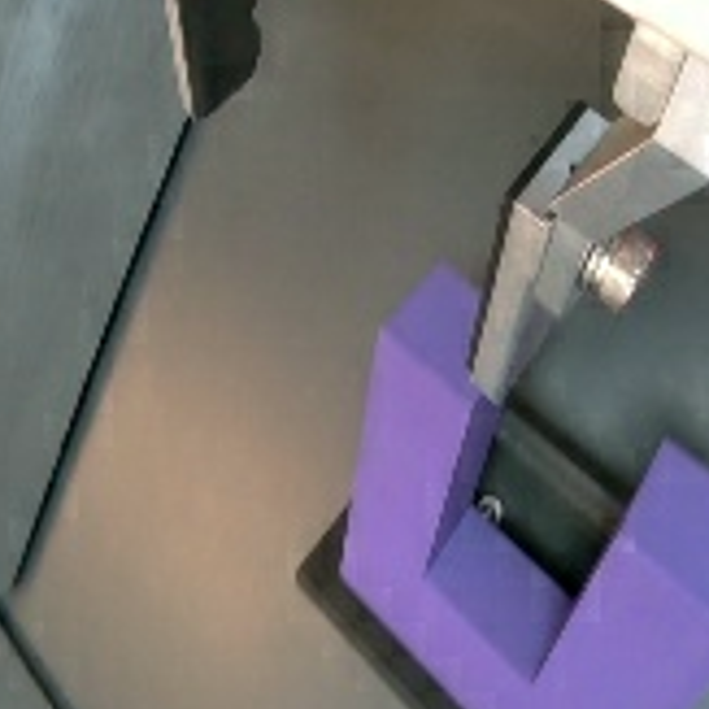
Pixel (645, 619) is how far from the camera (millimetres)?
~165 mm.
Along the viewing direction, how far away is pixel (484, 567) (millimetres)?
~226 mm.
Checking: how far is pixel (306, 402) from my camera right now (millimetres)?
~298 mm.
